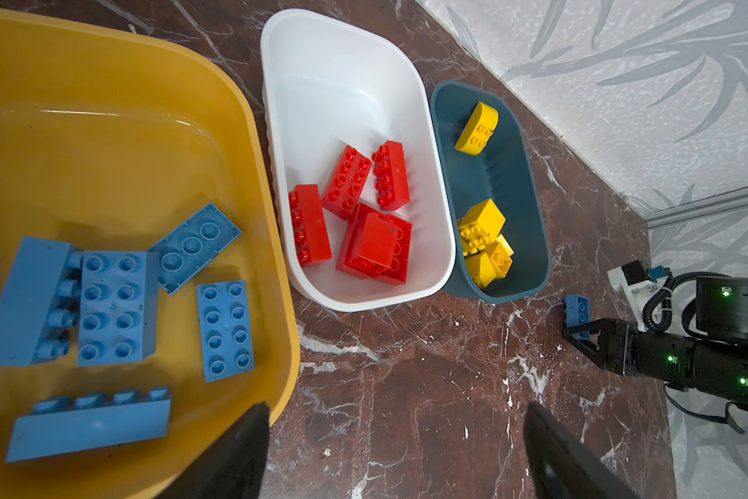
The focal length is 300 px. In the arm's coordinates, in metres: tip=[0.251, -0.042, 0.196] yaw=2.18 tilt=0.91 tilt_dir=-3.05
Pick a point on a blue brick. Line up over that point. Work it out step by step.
Blue brick: pixel (63, 427)
Going straight down, the gripper lands at: (290, 384)
Offset right in the image ≈ -0.109 m
Offset up in the image ≈ -0.017 m
Image right, in the arm's axes = (cos(yaw), sin(yaw)) = (cos(2.18), sin(2.18)) = (-0.572, 0.820)
Image up, in the arm's axes = (-sin(yaw), cos(yaw)) = (-0.820, -0.572)
Move = offset right · image right + offset up · image up = -0.109 · (-0.572, 0.820) + (-0.017) · (-0.820, -0.572) = (0.076, -0.080) m
Goal = tip + move = (0.251, -0.042) + (0.076, -0.080) = (0.327, -0.122) m
Length of the move = √(0.076² + (-0.080)²) = 0.110 m
Lined up before moving (within 0.02 m)? 0.110 ≥ 0.02, so no
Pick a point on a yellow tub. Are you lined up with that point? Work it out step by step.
Yellow tub: pixel (116, 129)
Going straight down, the gripper lands at: (290, 384)
Offset right in the image ≈ -0.127 m
Offset up in the image ≈ 0.166 m
Image right, in the arm's axes = (cos(yaw), sin(yaw)) = (cos(2.18), sin(2.18)) = (-0.572, 0.820)
Image up, in the arm's axes = (-sin(yaw), cos(yaw)) = (-0.820, -0.572)
Move = offset right · image right + offset up · image up = -0.127 · (-0.572, 0.820) + 0.166 · (-0.820, -0.572) = (-0.063, -0.199) m
Goal = tip + move = (0.251, -0.042) + (-0.063, -0.199) = (0.188, -0.241) m
Length of the move = √((-0.063)² + (-0.199)²) = 0.209 m
Lined up (within 0.02 m)? 0.209 ≥ 0.02, so no
